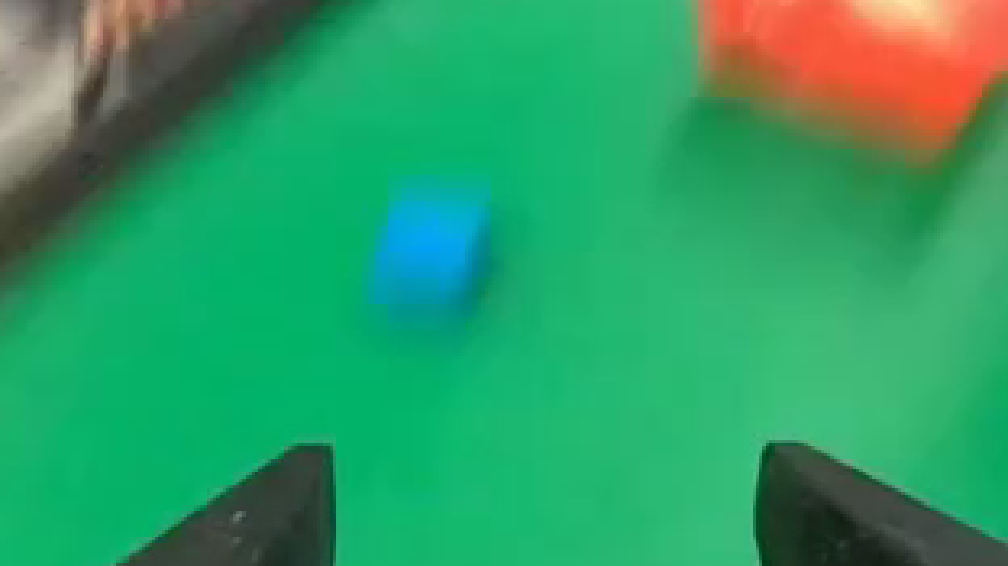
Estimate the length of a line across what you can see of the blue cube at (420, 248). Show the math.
Actual size ≈ 3.6 cm
Edges: (375, 239), (489, 262)
Size in pixels = √((489 - 375)² + (262 - 239)²) = 116 px
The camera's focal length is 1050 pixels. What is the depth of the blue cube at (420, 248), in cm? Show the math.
Depth = focal length · actual size / size in pixels = 1050 · 3.6 / 116 = 32.6 cm
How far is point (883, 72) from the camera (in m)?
0.359
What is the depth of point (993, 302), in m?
0.314
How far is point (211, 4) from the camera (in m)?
0.395
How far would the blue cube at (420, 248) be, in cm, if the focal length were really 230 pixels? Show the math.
Depth = focal length · actual size / size in pixels = 230 · 3.6 / 116 = 7.1 cm
